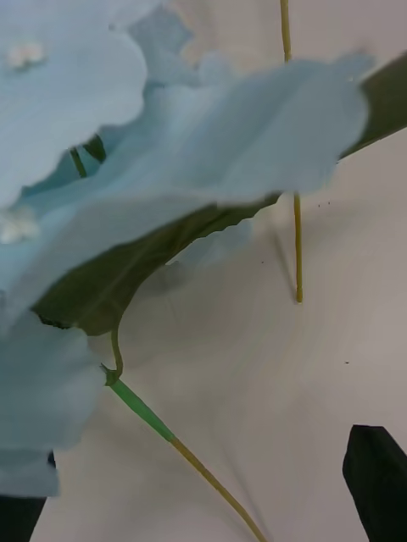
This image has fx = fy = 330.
Operator: Does the stem located at 170,436 sit beyond the 210 mm mark from the camera?
Robot: no
Operator: How far does the spot at 308,280 lie from the point of view of this shot?
Robot: 172 mm, roughly.
Operator: In terms of depth, which comes first from the camera: the spot at 315,318 or the spot at 110,403?
Robot: Going with the spot at 110,403.
Operator: How far back is the spot at 380,295 relative to the spot at 208,460, as seen by the camera?
Robot: The spot at 380,295 is 26 mm farther back.
Operator: What is the depth value of the spot at 352,160?
Robot: Maybe 171 mm.
Operator: How far off is the spot at 270,223 from whoever took this picture?
Robot: It's 159 mm away.
